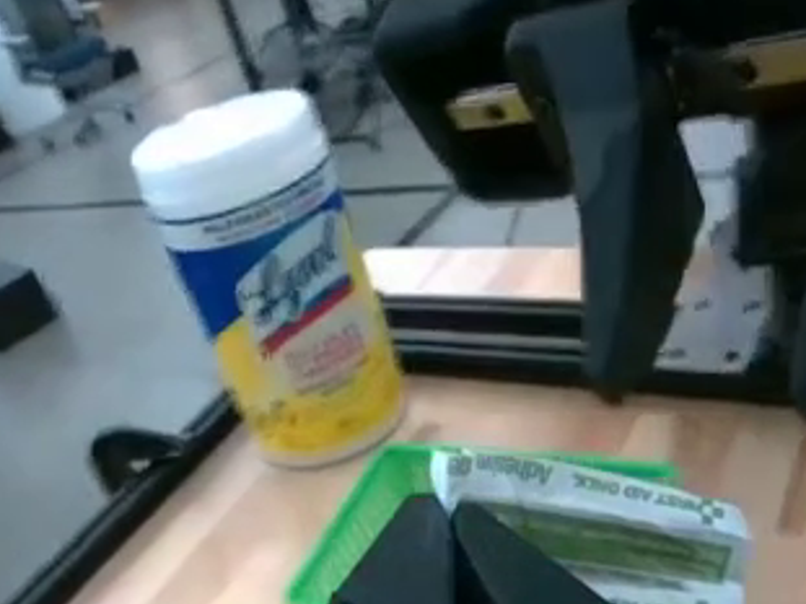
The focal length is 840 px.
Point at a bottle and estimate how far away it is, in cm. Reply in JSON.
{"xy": [237, 177], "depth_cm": 43.5}
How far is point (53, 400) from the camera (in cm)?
262.0
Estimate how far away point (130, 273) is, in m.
3.329
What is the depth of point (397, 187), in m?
3.216
